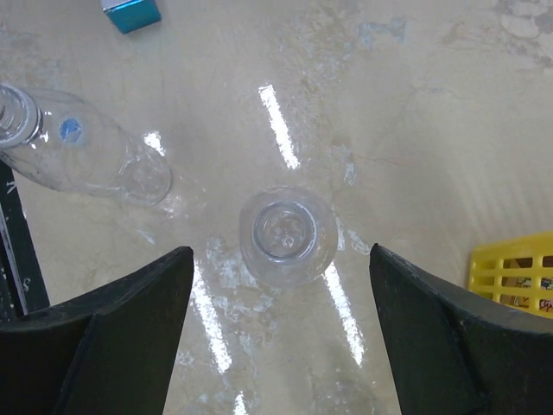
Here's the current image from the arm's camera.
Operator question: is the labelled bottle at (58, 142) on the right of the gripper? Answer yes or no.
Answer: no
Is the yellow basket at (511, 271) on the left or right of the gripper as seen in the photo?
Answer: From what I can see, right.
Distance from the jaw tips to the yellow basket at (511, 271) along the approach axis?
Answer: Approximately 5.4 centimeters.
In the direction the fingers point, how far is the labelled bottle at (58, 142) ahead of the jaws?
Answer: Something like 7.2 centimeters.
